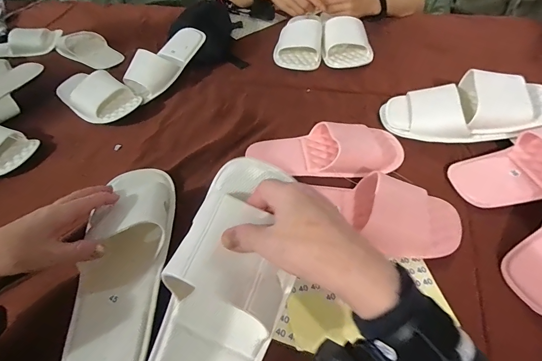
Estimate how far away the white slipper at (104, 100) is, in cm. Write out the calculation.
Opposite edges: (72, 75), (123, 117)
Real span parallel to the image plane ≈ 13.0 cm
Span in the image = √((123 - 72)² + (117 - 75)²) = 66 px
Focal length ≈ 330 px
Depth = focal length · real span / span in the image = 330 · 13.0 / 66 = 65.0 cm
